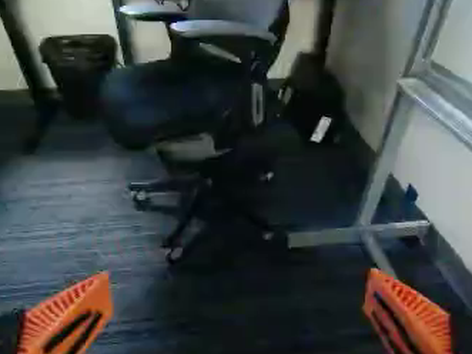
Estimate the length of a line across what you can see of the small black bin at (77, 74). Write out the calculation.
Actual size ≈ 43.9 cm
Edge pixels: (77, 34), (77, 117)
Size in pixels = 117 - 34 = 83 px
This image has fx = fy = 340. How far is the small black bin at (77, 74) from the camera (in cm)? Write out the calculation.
Depth = focal length * actual size / size in pixels = 340 * 43.9 / 83 = 179.8 cm
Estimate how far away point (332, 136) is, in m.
1.82
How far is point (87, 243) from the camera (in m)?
1.26
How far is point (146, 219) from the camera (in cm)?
136.1
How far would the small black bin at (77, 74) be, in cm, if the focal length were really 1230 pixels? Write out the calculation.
Depth = focal length * actual size / size in pixels = 1230 * 43.9 / 83 = 650.6 cm
